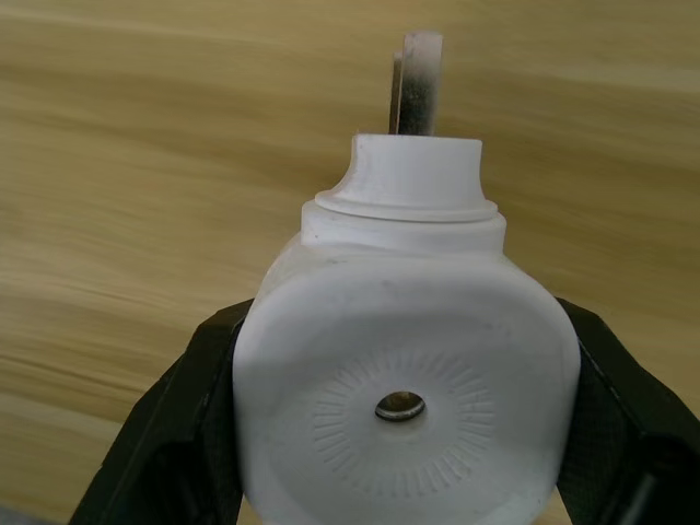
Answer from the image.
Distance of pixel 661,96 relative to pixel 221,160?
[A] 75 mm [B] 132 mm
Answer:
[B]
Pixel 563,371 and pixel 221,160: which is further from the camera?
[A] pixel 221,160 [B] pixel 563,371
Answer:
[A]
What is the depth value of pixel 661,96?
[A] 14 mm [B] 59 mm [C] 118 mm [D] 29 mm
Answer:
[C]
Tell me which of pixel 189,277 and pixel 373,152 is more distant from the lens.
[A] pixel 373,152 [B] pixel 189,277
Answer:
[B]
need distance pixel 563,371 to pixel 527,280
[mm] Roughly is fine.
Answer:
16 mm
